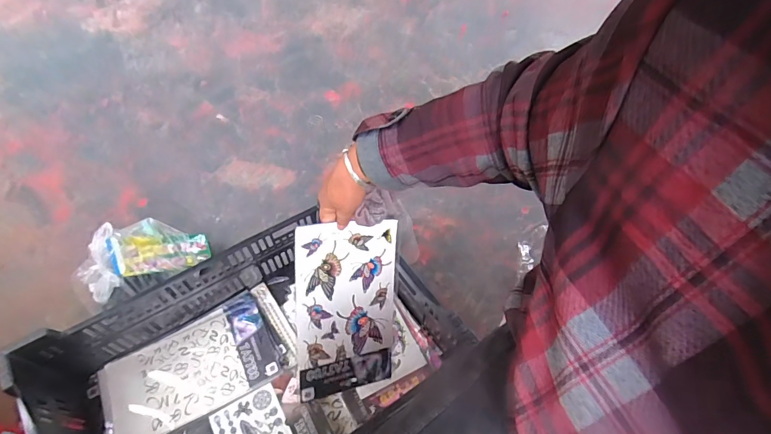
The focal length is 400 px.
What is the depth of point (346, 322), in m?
0.61
